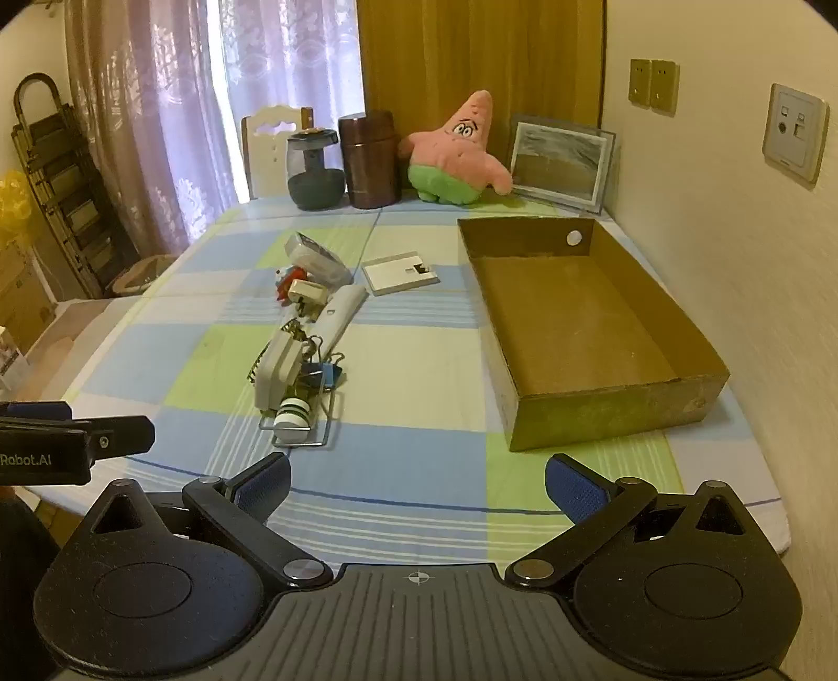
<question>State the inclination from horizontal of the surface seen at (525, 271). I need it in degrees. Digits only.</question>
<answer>1</answer>
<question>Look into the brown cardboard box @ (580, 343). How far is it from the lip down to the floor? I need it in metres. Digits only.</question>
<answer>0.064</answer>
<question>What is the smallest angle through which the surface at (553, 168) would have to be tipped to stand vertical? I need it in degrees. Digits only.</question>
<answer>14</answer>
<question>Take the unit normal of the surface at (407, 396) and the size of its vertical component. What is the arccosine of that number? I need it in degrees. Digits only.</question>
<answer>0</answer>
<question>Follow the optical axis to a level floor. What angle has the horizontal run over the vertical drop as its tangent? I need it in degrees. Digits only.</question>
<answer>50</answer>
